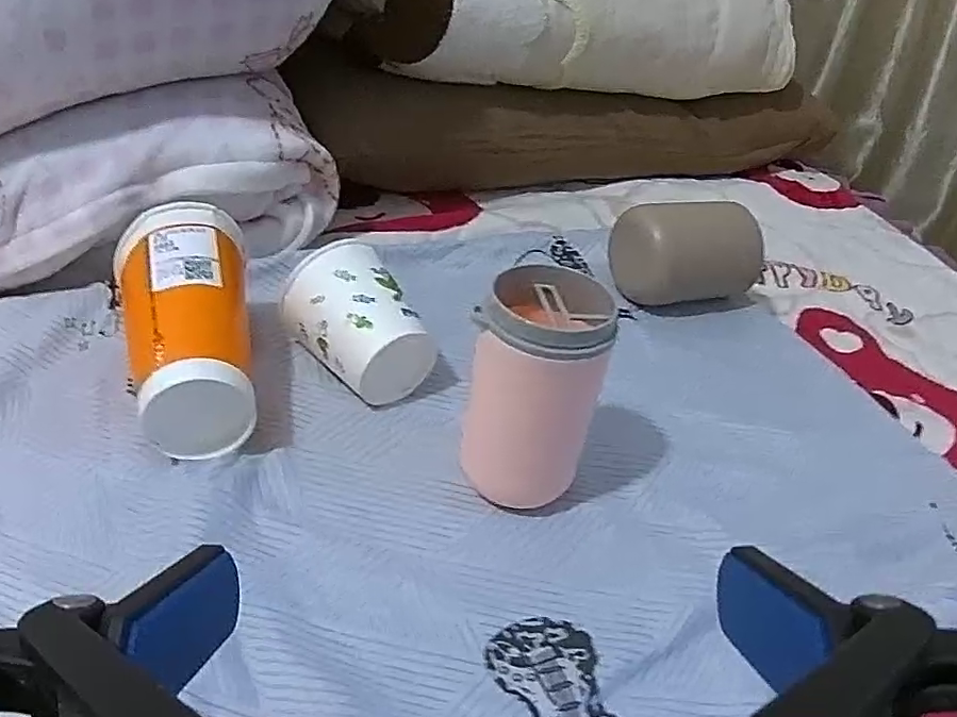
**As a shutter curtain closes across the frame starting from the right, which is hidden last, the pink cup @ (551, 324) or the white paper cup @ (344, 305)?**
the white paper cup

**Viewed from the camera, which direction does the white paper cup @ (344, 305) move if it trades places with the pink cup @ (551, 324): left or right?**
right

